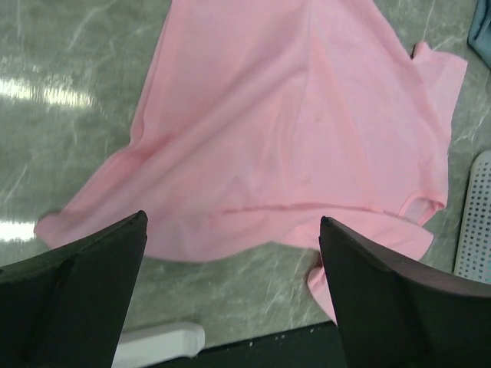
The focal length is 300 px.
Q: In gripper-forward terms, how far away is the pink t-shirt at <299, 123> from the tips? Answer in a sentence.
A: The fingertips would draw even with the pink t-shirt at <299, 123> after a forward move of 22.3 cm.
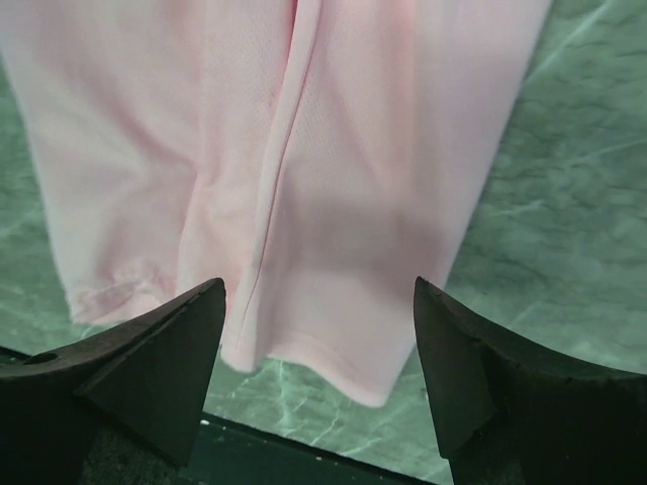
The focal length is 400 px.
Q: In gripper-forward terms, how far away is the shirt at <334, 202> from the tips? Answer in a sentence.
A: The fingertips would draw even with the shirt at <334, 202> after a forward move of 3.9 cm.
